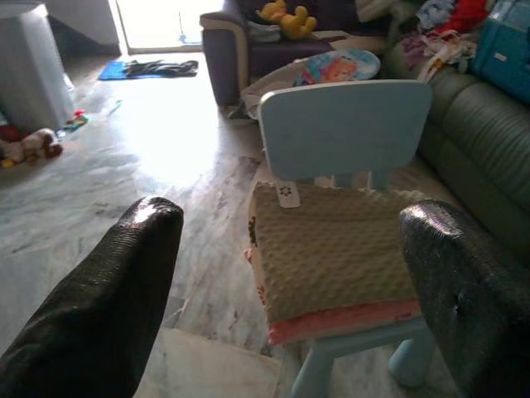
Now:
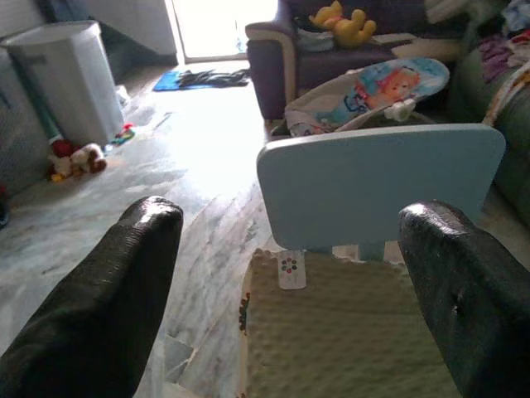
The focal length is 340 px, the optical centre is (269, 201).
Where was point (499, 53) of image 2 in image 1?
[417, 46]
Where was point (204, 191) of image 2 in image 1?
[170, 169]
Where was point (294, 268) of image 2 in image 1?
[289, 192]
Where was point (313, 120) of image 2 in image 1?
hidden
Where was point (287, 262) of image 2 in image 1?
[284, 189]
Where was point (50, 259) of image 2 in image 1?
[19, 239]
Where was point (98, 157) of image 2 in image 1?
[53, 142]
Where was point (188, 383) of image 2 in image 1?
[185, 327]
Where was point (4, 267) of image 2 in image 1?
out of view
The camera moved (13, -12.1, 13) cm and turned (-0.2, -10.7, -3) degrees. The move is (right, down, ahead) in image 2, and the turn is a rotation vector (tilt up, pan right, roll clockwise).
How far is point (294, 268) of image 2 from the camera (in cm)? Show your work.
Same point in image 1: (289, 192)
Lens distortion: small
Corrected for the turn = (289, 192) rotated by (0.2, 10.7, 3) degrees = (355, 193)
Shift in y = 193 - 268 = -75 px
Pixels from centre = 193 - 201 = -8 px
Depth = (focal length × move down - pixels from centre × move ahead) / shift = (340 × (-12.1) - (-8) × 13) / (-75) = (-4114 - (-104)) / (-75) = -4010 / (-75) = 53.5 cm
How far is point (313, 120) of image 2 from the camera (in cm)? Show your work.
Same point in image 1: hidden, so can't triangulate
Depth ≈ 146.8 cm
